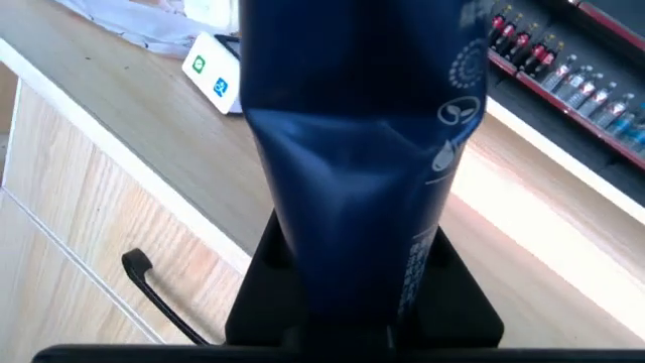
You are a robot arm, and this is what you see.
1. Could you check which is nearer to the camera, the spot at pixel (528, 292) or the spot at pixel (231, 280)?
The spot at pixel (231, 280).
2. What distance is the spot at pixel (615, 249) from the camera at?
Approx. 545mm.
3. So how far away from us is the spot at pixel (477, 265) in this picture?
Approx. 438mm.
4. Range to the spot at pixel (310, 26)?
Approx. 47mm.
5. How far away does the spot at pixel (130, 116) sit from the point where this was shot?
Approx. 270mm.
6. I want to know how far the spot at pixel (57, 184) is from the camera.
Approx. 268mm.
